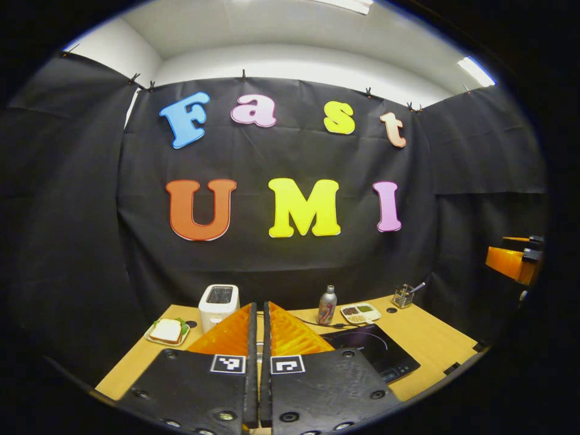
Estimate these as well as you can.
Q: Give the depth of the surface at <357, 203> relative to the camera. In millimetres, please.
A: 911 millimetres
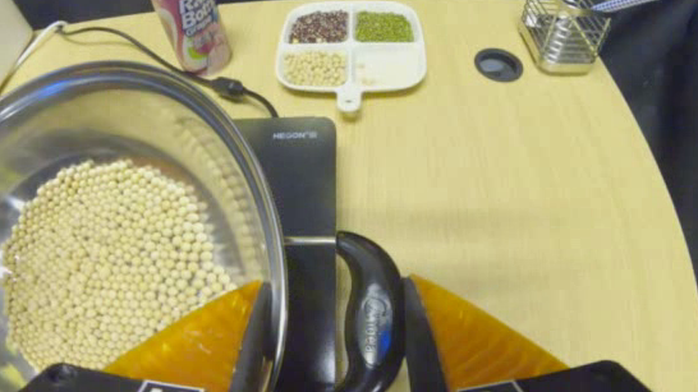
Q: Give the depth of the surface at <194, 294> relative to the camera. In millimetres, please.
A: 195 millimetres
